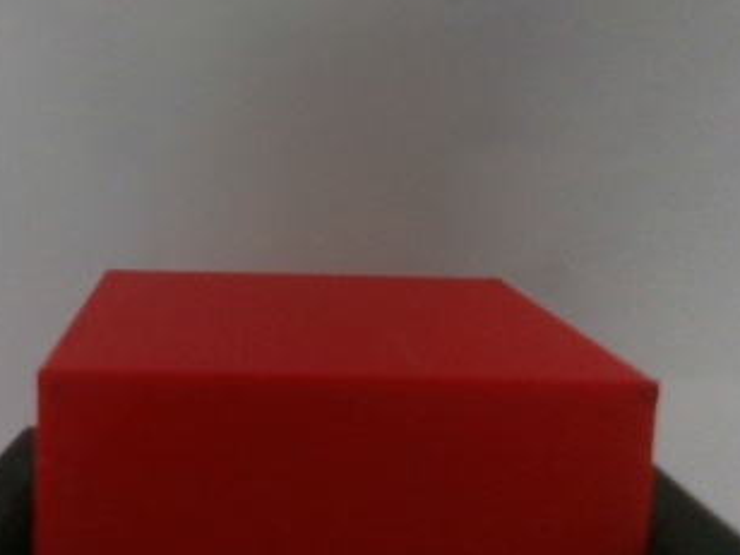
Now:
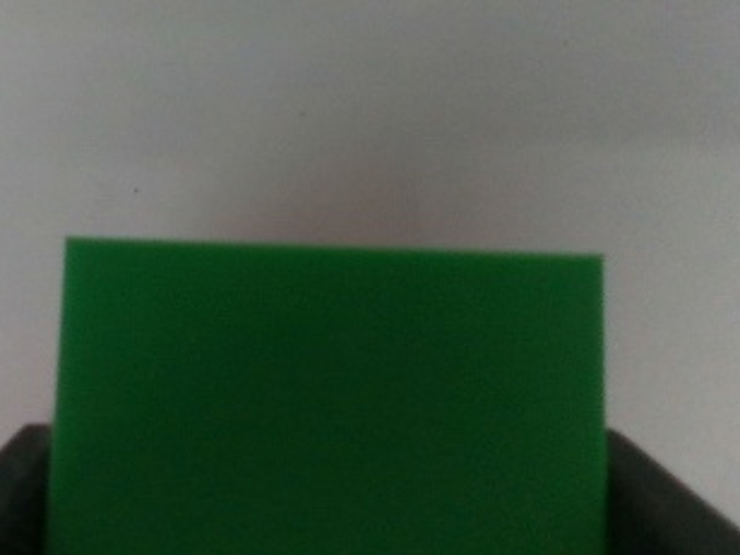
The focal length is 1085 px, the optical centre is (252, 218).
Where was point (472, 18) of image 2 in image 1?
out of view
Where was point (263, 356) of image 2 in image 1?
moved
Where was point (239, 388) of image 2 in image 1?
moved
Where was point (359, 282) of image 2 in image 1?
moved
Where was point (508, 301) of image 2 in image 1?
moved
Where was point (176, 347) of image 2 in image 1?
moved
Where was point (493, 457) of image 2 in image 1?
moved
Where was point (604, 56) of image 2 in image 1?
out of view
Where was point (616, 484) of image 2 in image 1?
on the gripper
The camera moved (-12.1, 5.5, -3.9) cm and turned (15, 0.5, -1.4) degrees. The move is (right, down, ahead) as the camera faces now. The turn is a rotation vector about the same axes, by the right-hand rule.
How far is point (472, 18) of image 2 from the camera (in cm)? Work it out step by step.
In image 1: out of view, so can't triangulate
Estimated depth ≈ 21.1 cm
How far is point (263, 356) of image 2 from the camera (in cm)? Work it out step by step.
In image 1: it moved, so can't triangulate
Estimated depth ≈ 10.4 cm
